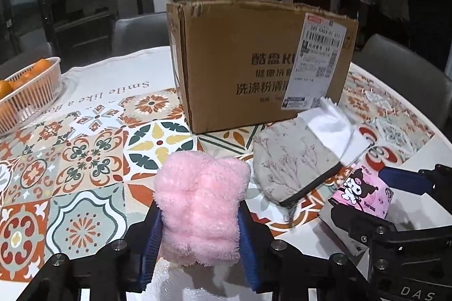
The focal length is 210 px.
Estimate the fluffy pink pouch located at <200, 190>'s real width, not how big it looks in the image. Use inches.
about 1.6 inches
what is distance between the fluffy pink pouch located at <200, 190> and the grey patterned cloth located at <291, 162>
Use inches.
about 4.9 inches
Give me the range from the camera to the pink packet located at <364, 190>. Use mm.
about 129 millimetres
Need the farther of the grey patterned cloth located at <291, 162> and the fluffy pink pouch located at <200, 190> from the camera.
the grey patterned cloth
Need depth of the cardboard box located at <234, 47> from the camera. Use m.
about 0.181 metres
